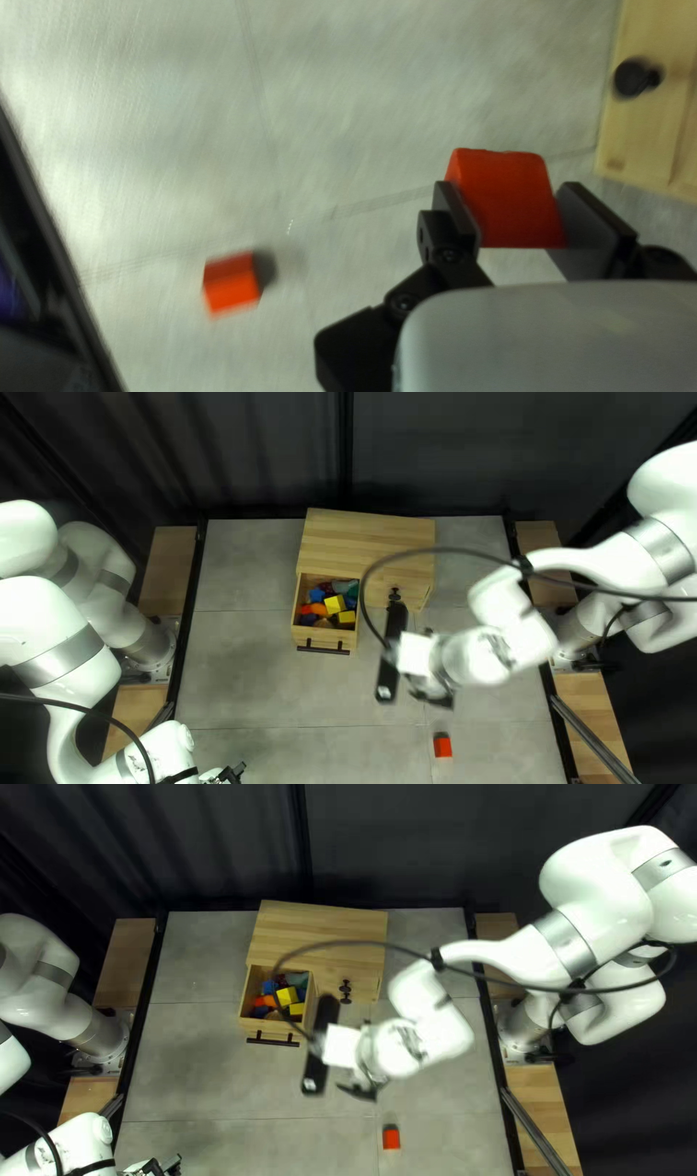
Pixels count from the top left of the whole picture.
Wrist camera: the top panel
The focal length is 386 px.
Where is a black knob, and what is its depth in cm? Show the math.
Location: (636, 78)
Edge pixels: (627, 58), (643, 92)
Span in the image = √((643 − 627)² + (92 − 58)²) = 38 px
Physical span ≈ 2.9 cm
Distance = focal length × physical span / span in the image = 386 × 2.9 / 38 = 29.5 cm
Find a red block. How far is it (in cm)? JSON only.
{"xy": [504, 184], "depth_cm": 15.4}
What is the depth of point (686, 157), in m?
0.28
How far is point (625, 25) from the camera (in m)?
0.33
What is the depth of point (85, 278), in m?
0.31
